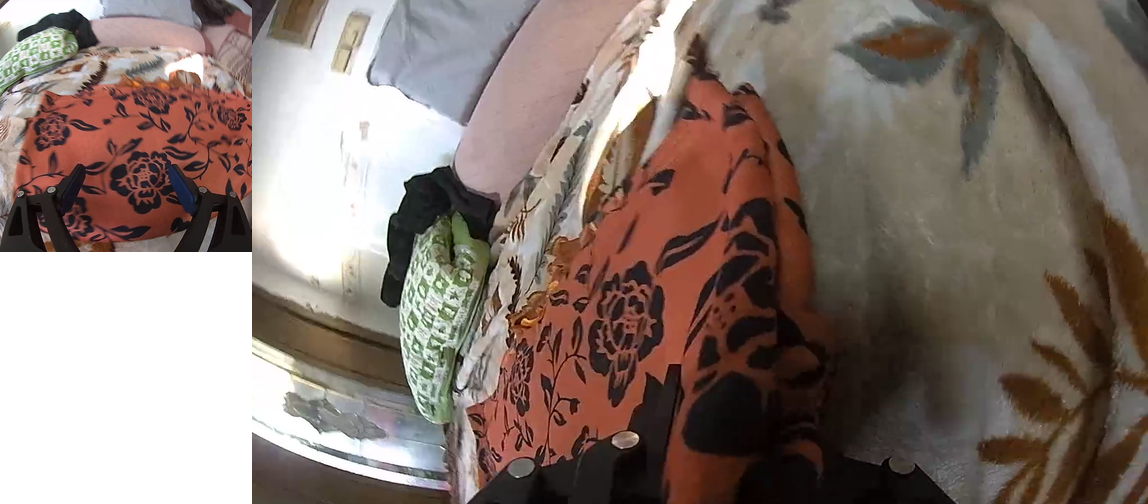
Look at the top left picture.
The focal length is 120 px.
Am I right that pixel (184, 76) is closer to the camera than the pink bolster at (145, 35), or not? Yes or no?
yes
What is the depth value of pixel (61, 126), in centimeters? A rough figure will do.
about 16 cm
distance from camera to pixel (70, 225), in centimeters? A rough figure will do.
about 7 cm
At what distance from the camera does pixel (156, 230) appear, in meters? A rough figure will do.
about 0.07 m
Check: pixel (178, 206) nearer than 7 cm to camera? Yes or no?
no
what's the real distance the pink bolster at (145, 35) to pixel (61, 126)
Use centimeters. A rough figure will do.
about 54 cm
